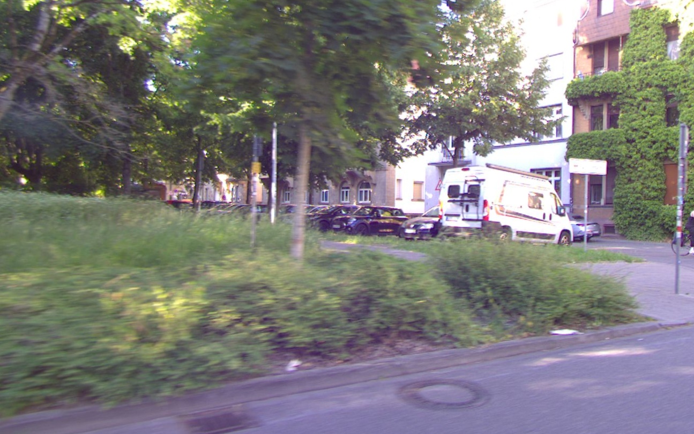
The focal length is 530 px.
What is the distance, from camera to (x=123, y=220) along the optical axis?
11866 millimetres

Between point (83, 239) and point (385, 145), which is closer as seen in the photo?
point (83, 239)

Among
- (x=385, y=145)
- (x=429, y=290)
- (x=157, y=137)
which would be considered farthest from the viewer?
(x=157, y=137)

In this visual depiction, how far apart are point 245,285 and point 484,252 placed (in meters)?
3.22

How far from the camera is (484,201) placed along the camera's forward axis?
15576mm

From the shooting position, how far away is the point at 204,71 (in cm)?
650

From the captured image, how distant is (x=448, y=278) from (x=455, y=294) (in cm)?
45

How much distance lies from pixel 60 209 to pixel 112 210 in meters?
1.20

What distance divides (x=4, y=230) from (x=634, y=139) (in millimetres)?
26761

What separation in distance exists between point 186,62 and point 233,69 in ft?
3.22

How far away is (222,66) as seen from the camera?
5.76 meters

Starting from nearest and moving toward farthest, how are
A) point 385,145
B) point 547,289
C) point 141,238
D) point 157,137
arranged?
point 547,289, point 141,238, point 385,145, point 157,137

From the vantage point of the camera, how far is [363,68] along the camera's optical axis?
5625 mm

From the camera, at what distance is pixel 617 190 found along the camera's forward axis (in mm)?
26790

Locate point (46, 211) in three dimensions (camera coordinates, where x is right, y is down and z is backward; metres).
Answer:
(-7.10, -0.14, -13.03)

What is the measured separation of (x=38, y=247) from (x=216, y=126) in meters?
10.3

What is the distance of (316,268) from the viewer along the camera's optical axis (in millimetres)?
5343

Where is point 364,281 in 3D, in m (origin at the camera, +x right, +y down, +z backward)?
(0.18, 0.62, -5.33)

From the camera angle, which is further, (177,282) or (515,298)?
(515,298)

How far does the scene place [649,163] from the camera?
83.8 feet

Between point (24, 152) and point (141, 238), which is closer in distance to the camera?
point (141, 238)

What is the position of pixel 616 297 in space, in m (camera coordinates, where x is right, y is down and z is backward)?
(3.53, 1.01, -6.73)

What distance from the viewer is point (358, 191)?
48208 mm
